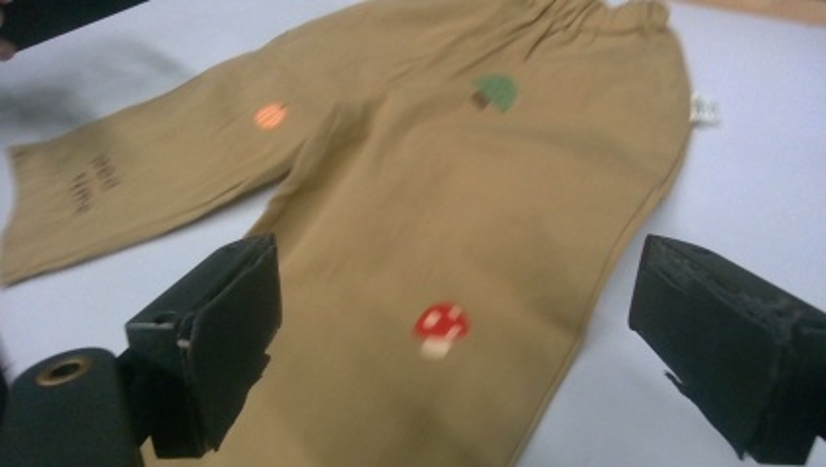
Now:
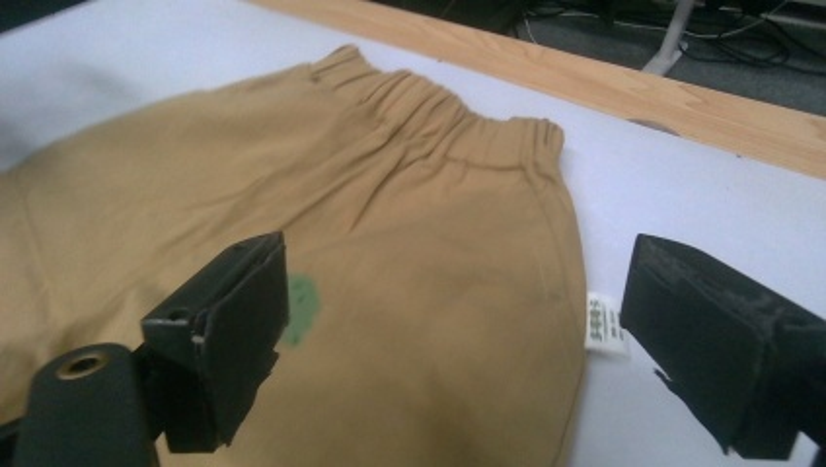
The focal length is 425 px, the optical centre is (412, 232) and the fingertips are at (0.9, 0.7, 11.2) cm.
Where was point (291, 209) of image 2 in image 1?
[474, 56]
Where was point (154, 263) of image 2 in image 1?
[388, 85]
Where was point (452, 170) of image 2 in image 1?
[585, 37]
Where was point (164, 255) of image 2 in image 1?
[392, 83]
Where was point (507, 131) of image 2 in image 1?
[627, 9]
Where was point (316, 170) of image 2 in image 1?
[489, 34]
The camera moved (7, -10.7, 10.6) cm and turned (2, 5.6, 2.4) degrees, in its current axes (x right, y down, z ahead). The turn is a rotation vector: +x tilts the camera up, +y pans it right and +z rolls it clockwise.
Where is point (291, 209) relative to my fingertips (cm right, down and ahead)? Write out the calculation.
In image 1: (474, 56)
Lens distortion: small
With the camera's turn undone = (474, 56) rotated by (-2, -5.6, -2.4) degrees = (425, 73)
Disparity in y = 73 − 209 = -136 px
Pixels from centre = 73 − 232 = -159 px
Depth = (focal length × move down − pixels from centre × move ahead) ÷ disparity = (425 × (-10.7) − (-159) × 10.6) ÷ (-136) = (-4547.5 − (-1685.4)) ÷ (-136) = -2862.1 ÷ (-136) = 21.0 cm
Right of the camera = (x − centre x) × depth ÷ focal length = (291 − 412) × 21.0 ÷ 425 = -6.0 cm
Down from the camera = (y − centre y) × depth ÷ focal length = (209 − 232) × 21.0 ÷ 425 = -1.1 cm
Offset = (right, down, depth) − fingertips = (-6.0, -1.1, 21.0) − (0.9, 0.7, 11.2) = (-6.9, -1.8, 9.8) cm
Between the fingers? no
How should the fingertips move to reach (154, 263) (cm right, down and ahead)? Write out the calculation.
In image 1: (388, 85)
Lens distortion: small
With the camera's turn undone = (388, 85) rotated by (-2, -5.6, -2.4) degrees = (341, 102)
Disparity in x = 341 − 154 = 187 px
Pixels from centre = 341 − 412 = -71 px
Depth = (focal length × move right − pixels from centre × move ahead) ÷ disparity = (425 × 7 − (-71) × 10.6) ÷ 187 = (2975 − (-752.6)) ÷ 187 = 3727.6 ÷ 187 = 19.9 cm
Right of the camera = (x − centre x) × depth ÷ focal length = (154 − 412) × 19.9 ÷ 425 = -12.1 cm
Down from the camera = (y − centre y) × depth ÷ focal length = (263 − 232) × 19.9 ÷ 425 = 1.5 cm
Offset = (right, down, depth) − fingertips = (-12.1, 1.5, 19.9) − (0.9, 0.7, 11.2) = (-13.0, 0.8, 8.7) cm
Between the fingers? no
